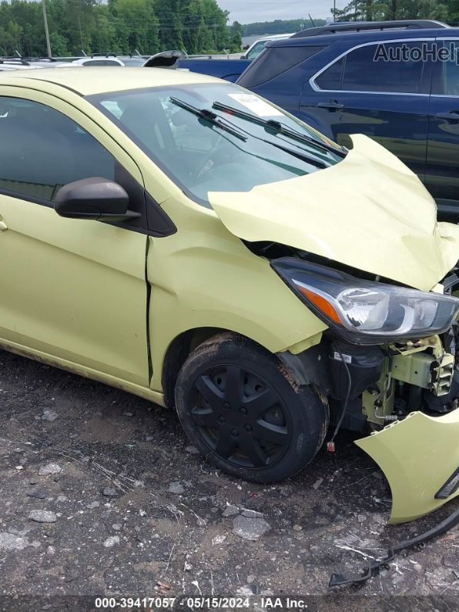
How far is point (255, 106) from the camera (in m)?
3.807
